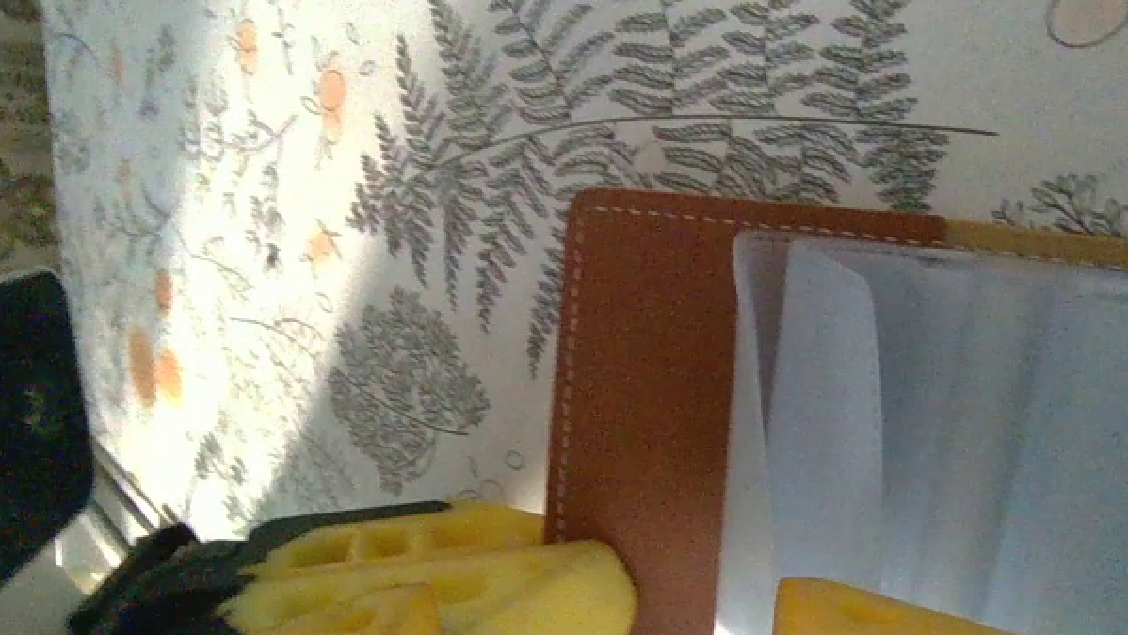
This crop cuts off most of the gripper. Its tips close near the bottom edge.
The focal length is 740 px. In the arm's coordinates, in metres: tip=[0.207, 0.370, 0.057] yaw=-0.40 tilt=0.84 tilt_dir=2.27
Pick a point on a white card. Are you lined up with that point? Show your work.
White card: at (801, 434)
Going straight down, the gripper lands at: (737, 554)
Offset right in the image ~ 0.012 m
Offset up in the image ~ 0.021 m
Image right, in the arm's axes = (cos(yaw), sin(yaw)) = (cos(-0.40), sin(-0.40)) = (0.921, -0.389)
Image up, in the arm's axes = (-sin(yaw), cos(yaw)) = (0.389, 0.921)
Move = offset right * image right + offset up * image up = 0.012 * (0.921, -0.389) + 0.021 * (0.389, 0.921) = (0.019, 0.015) m
New position = tip + move = (0.207, 0.370) + (0.019, 0.015) = (0.226, 0.385) m
Length of the move = sqrt(0.019**2 + 0.015**2) = 0.024 m
Lined up (within 0.02 m)? 0.024 >= 0.02, so no
